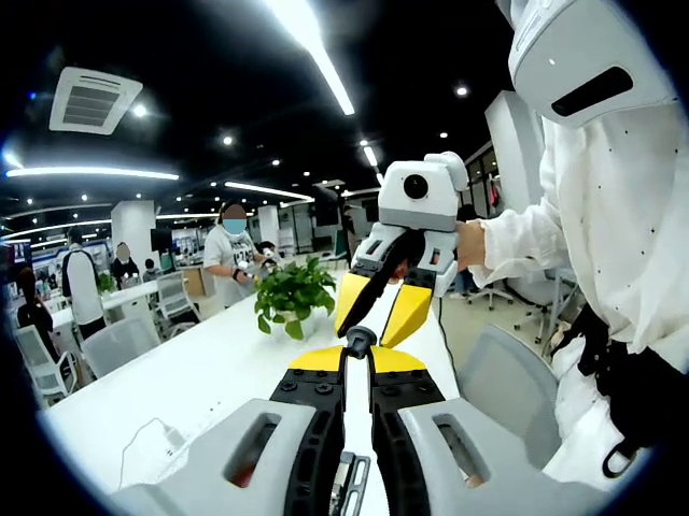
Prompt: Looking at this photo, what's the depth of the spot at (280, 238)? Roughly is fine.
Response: Depth: 226 in.

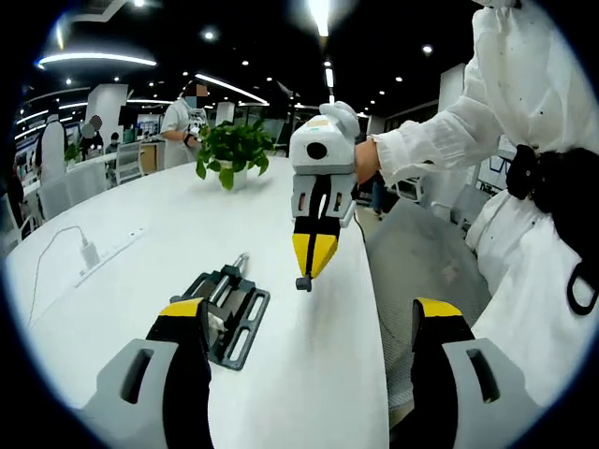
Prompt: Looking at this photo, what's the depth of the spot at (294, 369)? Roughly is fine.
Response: Depth: 8 in.

